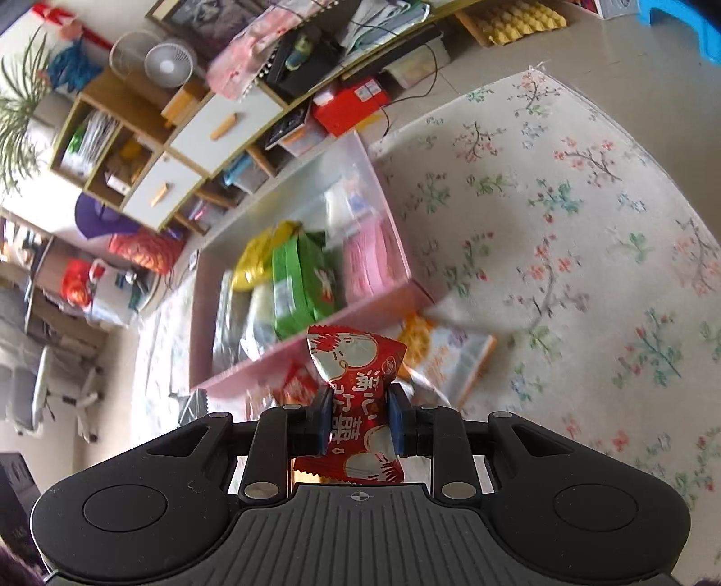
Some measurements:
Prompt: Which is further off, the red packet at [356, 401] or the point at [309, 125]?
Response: The point at [309, 125].

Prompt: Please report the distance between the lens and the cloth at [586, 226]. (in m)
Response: 0.185 m.

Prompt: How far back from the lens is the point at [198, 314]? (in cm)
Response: 34.8 cm.

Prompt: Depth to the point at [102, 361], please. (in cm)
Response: 185.9 cm.

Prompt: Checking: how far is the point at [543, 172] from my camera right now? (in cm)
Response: 21.6 cm.

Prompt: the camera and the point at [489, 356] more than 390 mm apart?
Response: No.

